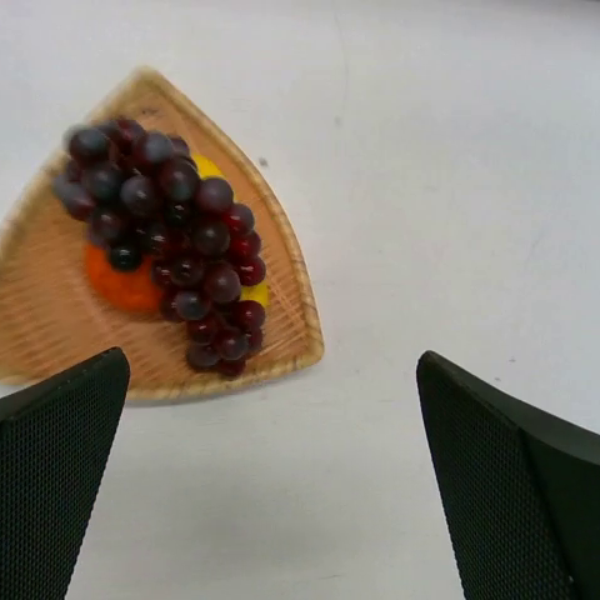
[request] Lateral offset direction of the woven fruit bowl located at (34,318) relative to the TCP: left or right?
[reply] The woven fruit bowl? left.
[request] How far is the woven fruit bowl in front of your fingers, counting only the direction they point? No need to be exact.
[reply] That'd be 0.12 m.
